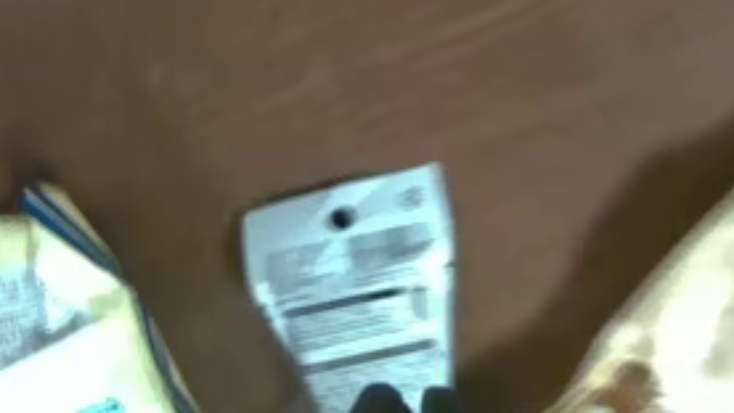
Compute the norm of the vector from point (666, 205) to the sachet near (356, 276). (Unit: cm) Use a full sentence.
Going straight from point (666, 205) to the sachet near (356, 276) covers 12 centimetres.
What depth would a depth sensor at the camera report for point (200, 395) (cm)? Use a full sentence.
Point (200, 395) sits 37 centimetres from the camera.
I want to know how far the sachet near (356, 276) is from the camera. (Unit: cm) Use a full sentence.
The distance between the lens and the sachet near (356, 276) is 33 centimetres.
